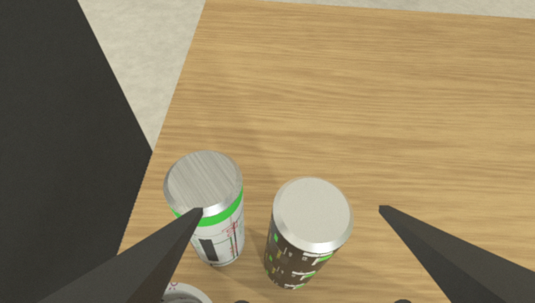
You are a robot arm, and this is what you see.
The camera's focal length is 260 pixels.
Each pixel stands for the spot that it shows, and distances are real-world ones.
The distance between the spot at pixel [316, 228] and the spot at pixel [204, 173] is 81 millimeters.
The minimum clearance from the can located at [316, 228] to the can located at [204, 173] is 23 millimeters.
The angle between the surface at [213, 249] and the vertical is 0 degrees.
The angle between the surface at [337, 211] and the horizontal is 0 degrees.
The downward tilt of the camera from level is 53 degrees.
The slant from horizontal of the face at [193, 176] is 0 degrees.
